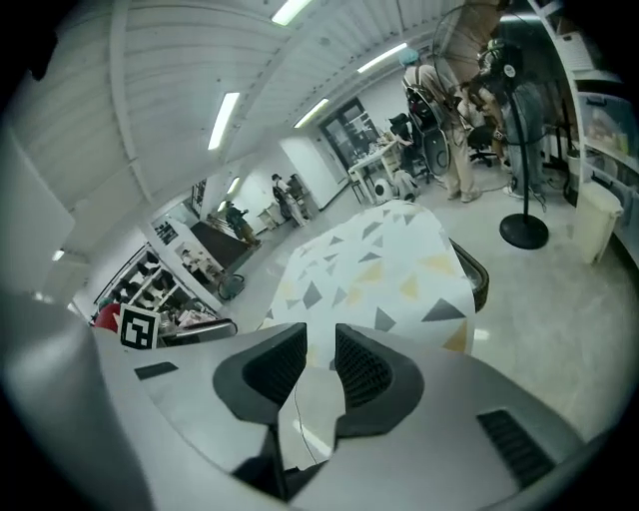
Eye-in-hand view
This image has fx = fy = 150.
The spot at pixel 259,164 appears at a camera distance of four hundred forty-four centimetres.
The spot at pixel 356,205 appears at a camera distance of three hundred thirty-two centimetres.
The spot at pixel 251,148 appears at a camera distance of three hundred ninety-seven centimetres.
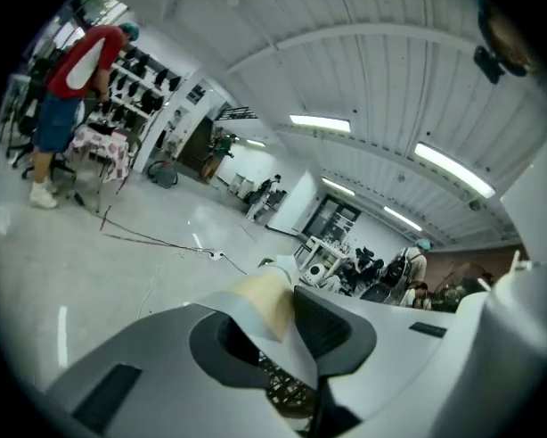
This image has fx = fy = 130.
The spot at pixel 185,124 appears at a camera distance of three hundred ninety-four centimetres.
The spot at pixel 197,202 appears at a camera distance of two hundred ninety-eight centimetres.
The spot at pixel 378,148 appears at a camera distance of two hundred four centimetres.
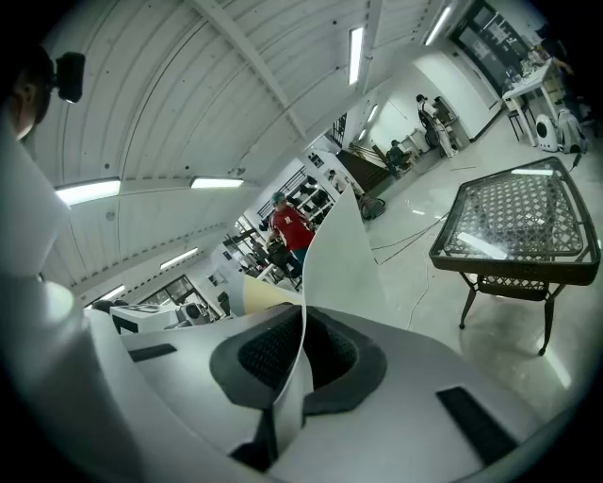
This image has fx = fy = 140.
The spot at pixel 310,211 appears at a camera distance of three hundred sixty-seven centimetres.
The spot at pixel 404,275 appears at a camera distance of one hundred thirty-five centimetres.
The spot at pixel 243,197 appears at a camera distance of four hundred fifty-two centimetres.
